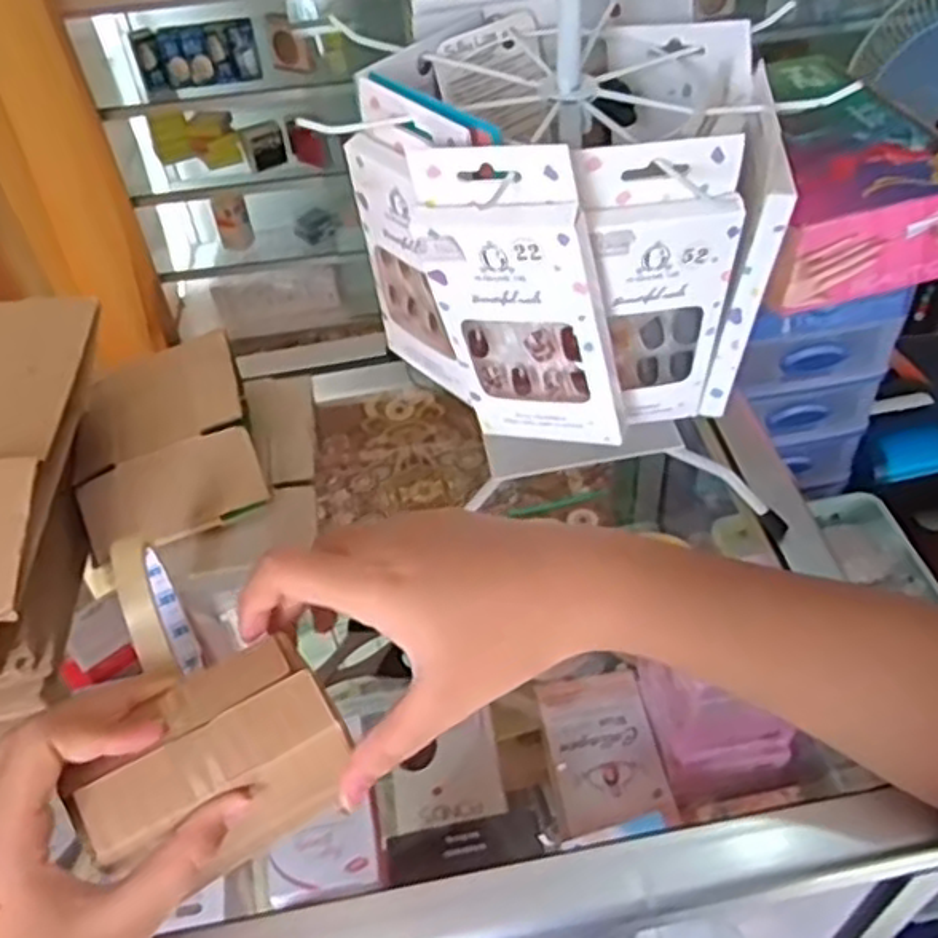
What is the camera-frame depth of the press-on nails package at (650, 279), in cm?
38.5
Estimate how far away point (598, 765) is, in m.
0.594
